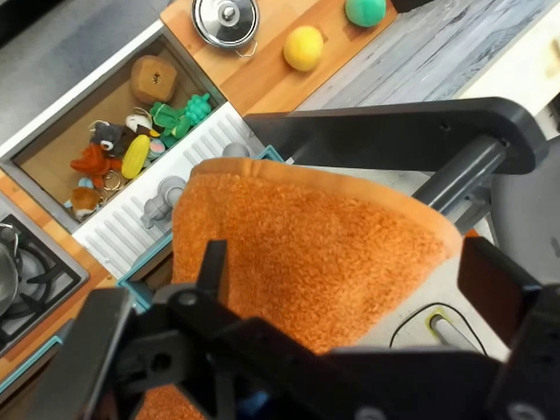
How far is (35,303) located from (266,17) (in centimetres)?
54.8

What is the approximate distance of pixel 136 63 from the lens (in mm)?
673

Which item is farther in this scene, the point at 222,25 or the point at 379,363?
the point at 222,25

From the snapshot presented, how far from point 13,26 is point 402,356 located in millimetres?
1248

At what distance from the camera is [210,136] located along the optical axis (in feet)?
2.202

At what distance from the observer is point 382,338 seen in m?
1.548

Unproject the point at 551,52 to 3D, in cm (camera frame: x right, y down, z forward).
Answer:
(17.7, -10.3, 28.1)

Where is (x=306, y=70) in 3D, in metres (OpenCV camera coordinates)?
(0.042, -0.223, 0.682)

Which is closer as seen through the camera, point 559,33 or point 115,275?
point 559,33

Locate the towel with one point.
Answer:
[301,240]

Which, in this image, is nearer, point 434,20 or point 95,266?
point 434,20

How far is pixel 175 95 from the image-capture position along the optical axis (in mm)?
716

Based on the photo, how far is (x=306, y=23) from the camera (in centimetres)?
69.0

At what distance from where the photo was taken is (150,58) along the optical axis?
2.193 feet

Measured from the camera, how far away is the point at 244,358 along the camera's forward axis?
0.276ft

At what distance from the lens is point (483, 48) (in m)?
0.369

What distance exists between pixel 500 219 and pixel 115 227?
35.33 inches

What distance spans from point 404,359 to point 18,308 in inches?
25.64
